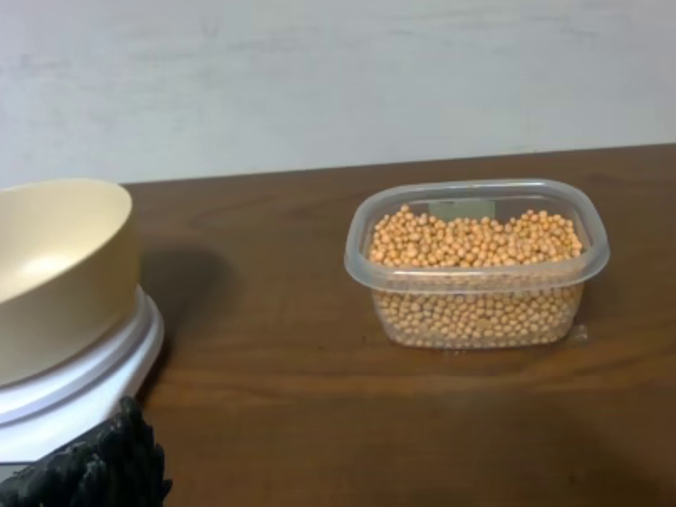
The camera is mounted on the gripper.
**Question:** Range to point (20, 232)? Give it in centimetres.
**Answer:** 41.9

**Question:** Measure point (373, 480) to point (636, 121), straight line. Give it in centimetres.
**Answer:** 47.7

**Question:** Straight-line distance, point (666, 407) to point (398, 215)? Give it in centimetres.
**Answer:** 20.6

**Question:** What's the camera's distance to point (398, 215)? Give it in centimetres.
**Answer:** 38.5

